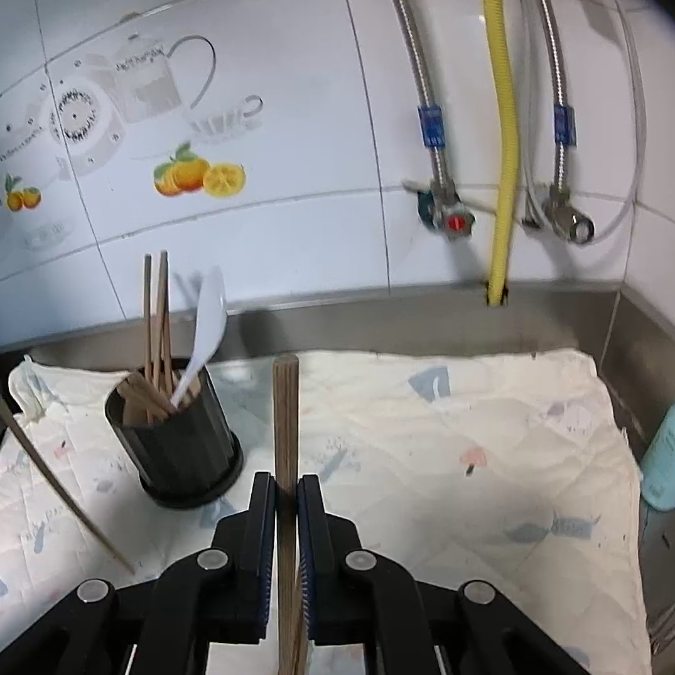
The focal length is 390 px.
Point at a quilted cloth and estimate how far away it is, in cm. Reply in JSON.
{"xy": [495, 469], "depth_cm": 31.6}
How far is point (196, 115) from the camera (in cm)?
31.3
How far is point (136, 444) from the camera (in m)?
0.31
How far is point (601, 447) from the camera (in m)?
0.28
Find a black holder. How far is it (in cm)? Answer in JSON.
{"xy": [188, 458], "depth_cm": 32.9}
